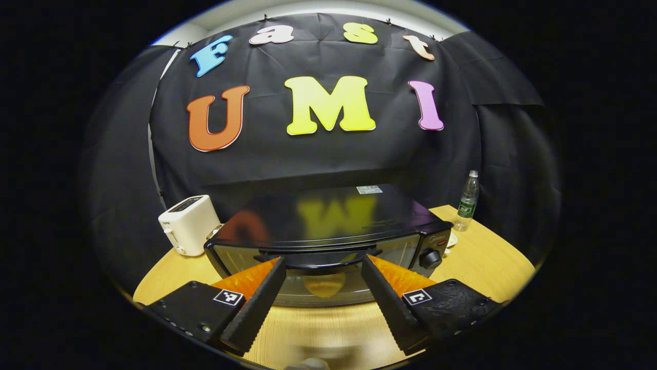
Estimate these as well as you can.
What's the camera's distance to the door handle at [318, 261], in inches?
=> 5.4 inches
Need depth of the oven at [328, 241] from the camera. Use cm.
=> 15.9 centimetres
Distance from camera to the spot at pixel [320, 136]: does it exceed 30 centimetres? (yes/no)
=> Yes
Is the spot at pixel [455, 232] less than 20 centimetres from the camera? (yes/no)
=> No
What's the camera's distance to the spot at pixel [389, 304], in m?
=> 0.067 metres
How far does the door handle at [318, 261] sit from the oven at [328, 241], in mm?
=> 28 millimetres
